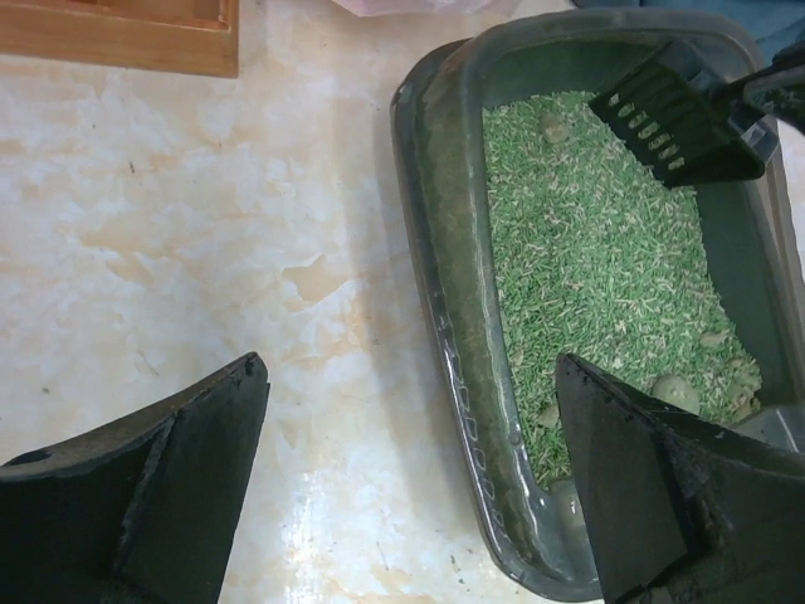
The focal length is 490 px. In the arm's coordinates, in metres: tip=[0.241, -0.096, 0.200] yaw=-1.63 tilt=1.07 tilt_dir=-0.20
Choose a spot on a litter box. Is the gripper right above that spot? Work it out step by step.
Litter box: at (574, 49)
Where the gripper would land: (344, 381)
Gap right in the picture ≈ 0.127 m
Gap up in the picture ≈ 0.204 m
Picture right, in the arm's axes = (cos(yaw), sin(yaw)) = (cos(-1.63), sin(-1.63)) = (-0.059, -0.998)
Picture up, in the arm's axes = (-sin(yaw), cos(yaw)) = (0.998, -0.059)
Move = gap right × picture right + gap up × picture up = 0.127 × (-0.059, -0.998) + 0.204 × (0.998, -0.059) = (0.196, -0.139) m
Goal = tip + move = (0.241, -0.096) + (0.196, -0.139) = (0.437, -0.235) m
Length of the move = √(0.196² + (-0.139)²) = 0.240 m
Lined up (within 0.02 m)? 0.240 ≥ 0.02, so no
